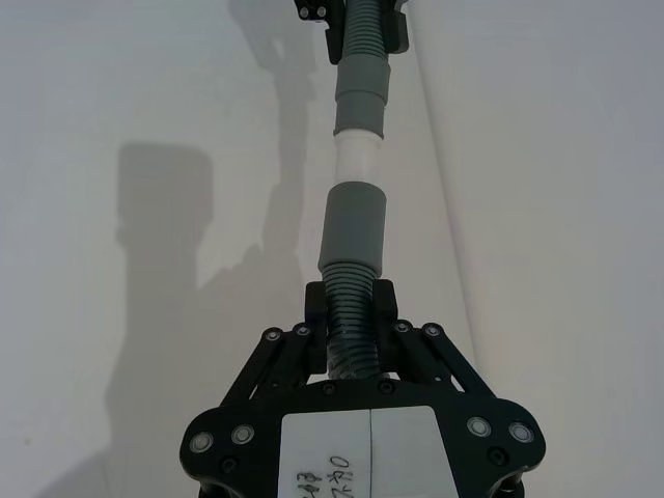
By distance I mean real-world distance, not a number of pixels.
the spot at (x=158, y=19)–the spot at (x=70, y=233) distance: 15.2 centimeters
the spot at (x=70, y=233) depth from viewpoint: 20.4 centimeters
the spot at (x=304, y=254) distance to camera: 28.5 centimeters
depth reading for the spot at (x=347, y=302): 15.9 centimeters
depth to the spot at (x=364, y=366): 14.9 centimeters
